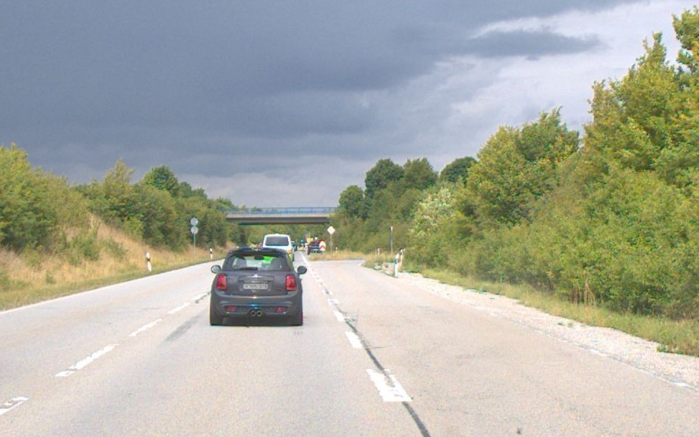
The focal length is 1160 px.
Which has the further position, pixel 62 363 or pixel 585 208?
pixel 585 208

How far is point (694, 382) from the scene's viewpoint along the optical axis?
13.6 meters

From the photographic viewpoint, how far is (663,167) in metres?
32.1

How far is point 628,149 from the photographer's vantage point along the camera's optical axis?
38777mm

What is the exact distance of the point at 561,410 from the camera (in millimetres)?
10879

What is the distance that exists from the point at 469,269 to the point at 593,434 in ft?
145

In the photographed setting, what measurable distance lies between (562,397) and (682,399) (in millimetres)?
1201

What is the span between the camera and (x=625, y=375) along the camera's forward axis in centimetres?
1378

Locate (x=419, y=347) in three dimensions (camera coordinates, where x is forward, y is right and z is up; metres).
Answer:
(17.74, 1.07, -1.88)

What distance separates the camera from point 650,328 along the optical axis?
77.2ft

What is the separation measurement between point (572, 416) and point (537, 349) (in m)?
6.91

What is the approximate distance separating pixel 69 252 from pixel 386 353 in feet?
144

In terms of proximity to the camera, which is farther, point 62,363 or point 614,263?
point 614,263

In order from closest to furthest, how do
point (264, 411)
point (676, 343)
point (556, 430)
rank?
point (556, 430)
point (264, 411)
point (676, 343)

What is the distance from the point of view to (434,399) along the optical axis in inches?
459

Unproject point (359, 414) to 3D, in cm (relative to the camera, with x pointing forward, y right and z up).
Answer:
(1056, 9, -170)

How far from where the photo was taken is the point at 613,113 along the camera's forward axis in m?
39.2

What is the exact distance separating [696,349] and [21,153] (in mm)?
47659

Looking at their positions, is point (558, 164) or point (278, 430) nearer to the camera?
point (278, 430)

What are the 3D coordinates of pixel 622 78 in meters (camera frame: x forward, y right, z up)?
(39.59, 9.35, 4.56)

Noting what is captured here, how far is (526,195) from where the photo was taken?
53583mm

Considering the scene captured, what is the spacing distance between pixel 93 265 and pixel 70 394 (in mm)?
49938

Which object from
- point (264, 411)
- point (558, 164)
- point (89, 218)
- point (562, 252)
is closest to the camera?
point (264, 411)
